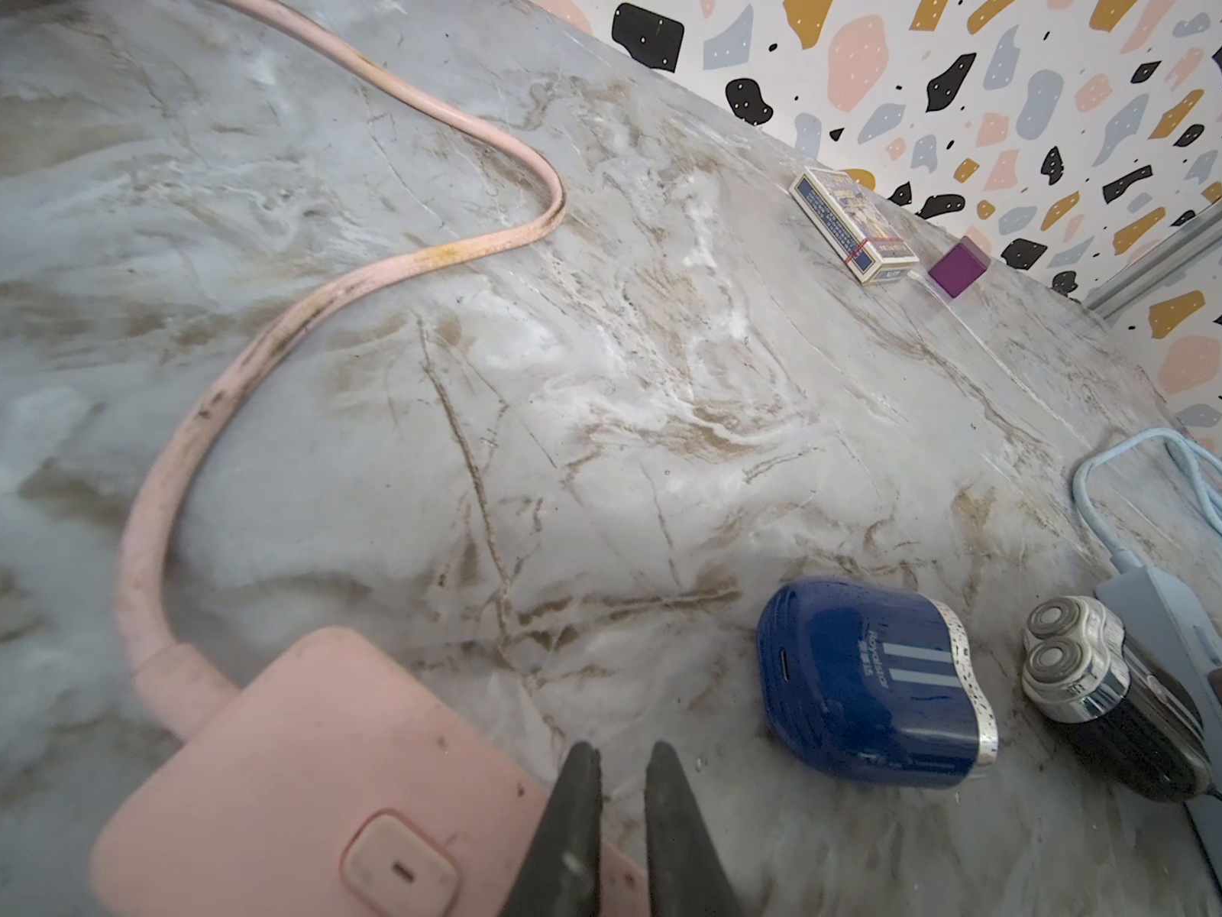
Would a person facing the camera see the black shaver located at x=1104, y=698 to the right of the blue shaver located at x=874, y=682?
No
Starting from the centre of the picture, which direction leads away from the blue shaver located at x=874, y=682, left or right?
Left
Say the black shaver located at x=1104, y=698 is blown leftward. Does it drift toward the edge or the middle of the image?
The middle
